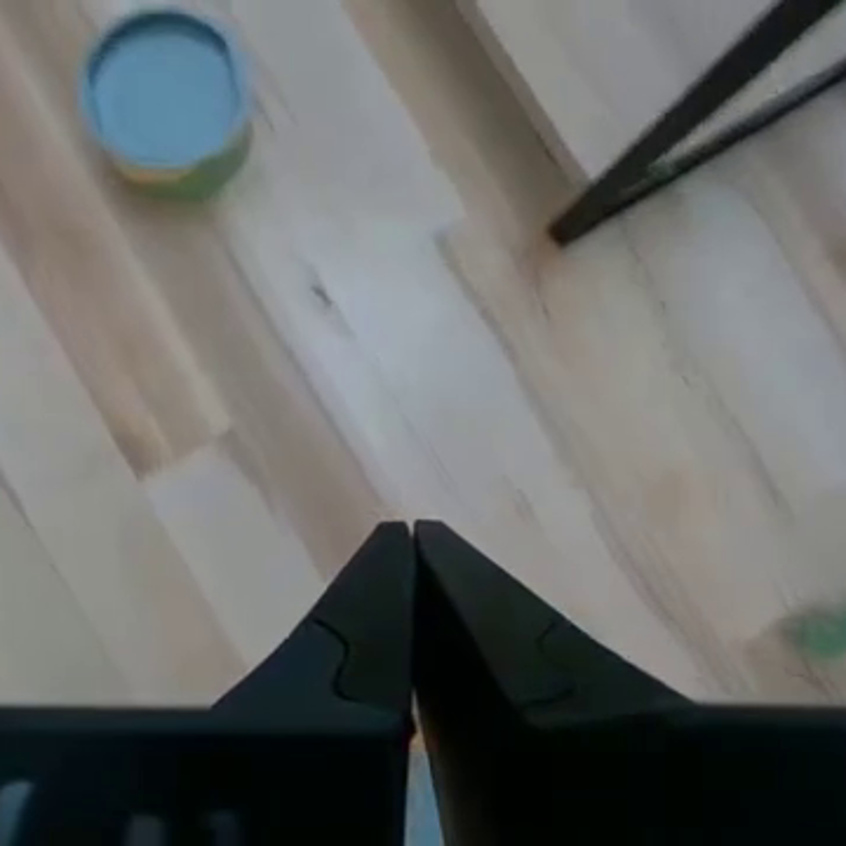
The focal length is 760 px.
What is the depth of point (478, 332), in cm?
32.1
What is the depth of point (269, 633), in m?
0.303
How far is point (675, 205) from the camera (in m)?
0.333
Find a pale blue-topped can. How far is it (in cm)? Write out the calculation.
Location: (168, 102)
Endpoints: (81, 103), (250, 103)
Size in pixels = 250 - 81 = 169 px
Real size ≈ 6.3 cm
Depth = focal length × real size / size in pixels = 760 × 6.3 / 169 = 28.3 cm
